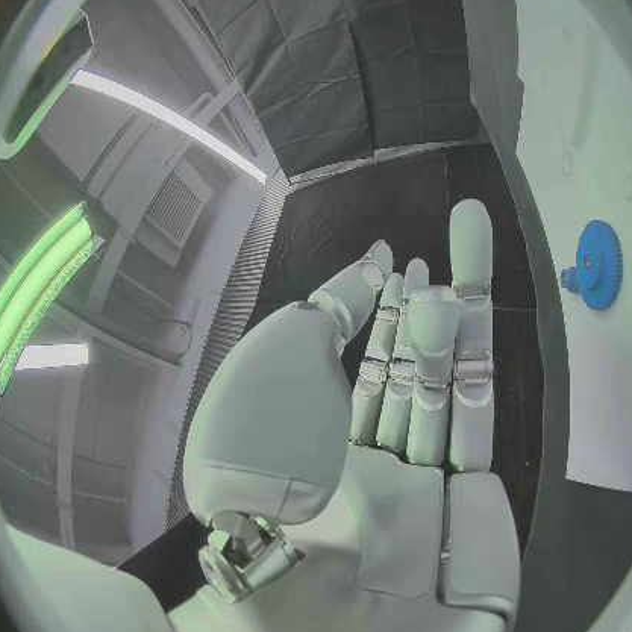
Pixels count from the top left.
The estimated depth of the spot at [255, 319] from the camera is 1.11 m.
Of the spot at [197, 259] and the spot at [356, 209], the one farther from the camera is the spot at [197, 259].
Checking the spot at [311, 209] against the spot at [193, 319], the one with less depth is the spot at [311, 209].
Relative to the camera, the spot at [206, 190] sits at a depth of 1.77 m.
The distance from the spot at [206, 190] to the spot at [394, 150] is 1.73 m.
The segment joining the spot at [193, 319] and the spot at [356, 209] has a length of 1.32 m.
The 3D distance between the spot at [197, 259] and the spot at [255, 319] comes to 1.07 m.
